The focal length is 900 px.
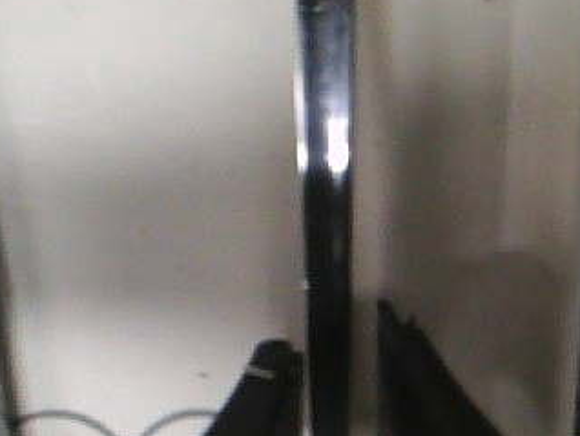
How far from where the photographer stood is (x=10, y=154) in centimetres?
12.4

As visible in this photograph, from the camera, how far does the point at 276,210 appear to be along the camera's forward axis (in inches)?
4.85

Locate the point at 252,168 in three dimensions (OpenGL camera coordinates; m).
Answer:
(-0.005, 0.007, -0.121)

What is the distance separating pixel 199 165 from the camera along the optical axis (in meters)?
0.122

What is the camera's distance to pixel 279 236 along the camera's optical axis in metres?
0.125

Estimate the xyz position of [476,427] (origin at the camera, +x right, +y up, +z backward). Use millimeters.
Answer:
(18, -21, -89)

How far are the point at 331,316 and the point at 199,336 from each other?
0.020 meters

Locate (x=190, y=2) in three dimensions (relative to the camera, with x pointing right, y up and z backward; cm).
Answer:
(-1.3, 2.7, -11.4)

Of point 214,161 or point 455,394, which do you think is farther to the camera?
point 214,161

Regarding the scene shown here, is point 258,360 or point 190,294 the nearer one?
point 258,360

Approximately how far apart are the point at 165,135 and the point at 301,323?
33 mm

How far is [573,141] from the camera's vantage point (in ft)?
0.384

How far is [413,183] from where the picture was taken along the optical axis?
4.73 inches

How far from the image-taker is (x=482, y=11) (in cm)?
11.1

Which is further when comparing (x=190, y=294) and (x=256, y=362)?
(x=190, y=294)

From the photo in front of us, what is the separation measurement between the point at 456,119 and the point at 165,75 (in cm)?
3.9

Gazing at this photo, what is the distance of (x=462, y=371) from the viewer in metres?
0.130

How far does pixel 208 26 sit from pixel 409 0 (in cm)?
2.6

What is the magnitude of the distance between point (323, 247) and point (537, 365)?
0.036 metres

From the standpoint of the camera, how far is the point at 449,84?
0.115 metres
